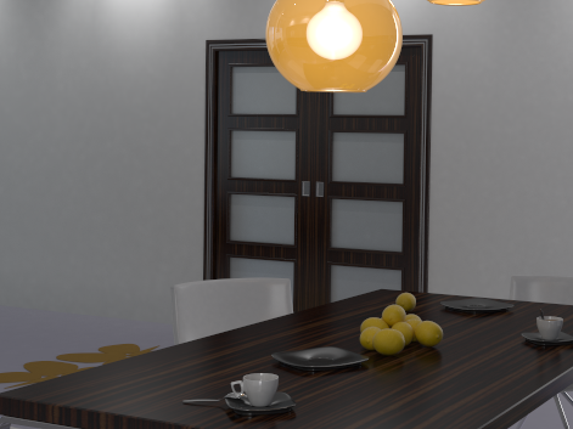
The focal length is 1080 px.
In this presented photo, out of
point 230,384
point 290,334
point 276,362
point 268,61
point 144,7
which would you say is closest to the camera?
point 230,384

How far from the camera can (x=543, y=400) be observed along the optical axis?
2699mm

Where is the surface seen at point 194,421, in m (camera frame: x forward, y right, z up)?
(2.41, -0.20, -0.45)

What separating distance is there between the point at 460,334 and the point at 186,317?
136 cm

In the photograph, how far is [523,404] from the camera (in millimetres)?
2570

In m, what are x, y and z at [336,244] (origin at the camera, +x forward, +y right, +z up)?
(7.34, 0.34, -0.21)

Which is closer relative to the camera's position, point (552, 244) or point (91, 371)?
point (91, 371)

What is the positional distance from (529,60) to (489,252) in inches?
48.4

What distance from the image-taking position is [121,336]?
25.0 feet

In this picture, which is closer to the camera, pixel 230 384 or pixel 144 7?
pixel 230 384

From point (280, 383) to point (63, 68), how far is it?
6.14m

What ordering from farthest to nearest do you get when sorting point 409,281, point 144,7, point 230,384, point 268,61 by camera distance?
point 144,7
point 268,61
point 409,281
point 230,384

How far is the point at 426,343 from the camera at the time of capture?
3.18 m

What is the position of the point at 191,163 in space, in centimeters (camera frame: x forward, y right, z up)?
(788, -67, 37)

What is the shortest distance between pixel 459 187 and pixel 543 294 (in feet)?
7.27

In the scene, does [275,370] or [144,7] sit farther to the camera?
[144,7]

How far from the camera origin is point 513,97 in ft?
21.5

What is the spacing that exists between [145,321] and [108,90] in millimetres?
1740

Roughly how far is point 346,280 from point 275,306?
280 cm

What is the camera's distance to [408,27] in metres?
6.92

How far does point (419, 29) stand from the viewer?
22.6 ft

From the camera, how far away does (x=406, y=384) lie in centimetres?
273

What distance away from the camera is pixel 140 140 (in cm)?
811
